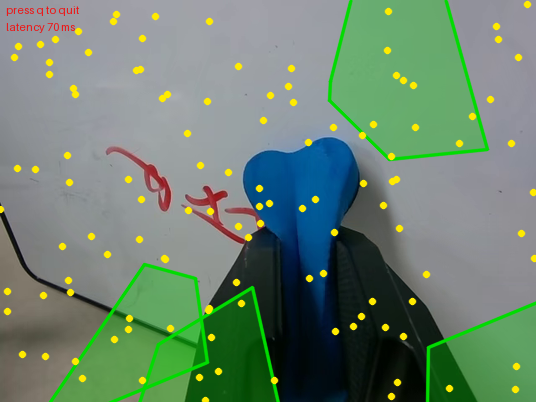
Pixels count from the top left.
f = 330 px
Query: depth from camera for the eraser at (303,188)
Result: 8.9 cm or so.
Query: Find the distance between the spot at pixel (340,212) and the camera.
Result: About 8.4 cm.
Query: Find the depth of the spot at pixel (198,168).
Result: Approximately 12.6 cm.
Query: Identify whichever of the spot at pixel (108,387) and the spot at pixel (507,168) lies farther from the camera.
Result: The spot at pixel (108,387) is farther.
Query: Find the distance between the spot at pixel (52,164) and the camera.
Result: Its depth is about 15.8 cm.
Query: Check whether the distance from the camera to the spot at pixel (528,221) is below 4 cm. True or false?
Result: False.
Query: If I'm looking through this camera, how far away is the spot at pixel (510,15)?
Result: Looks like 7.4 cm.
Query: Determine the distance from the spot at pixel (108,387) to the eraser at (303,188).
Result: 15.6 cm
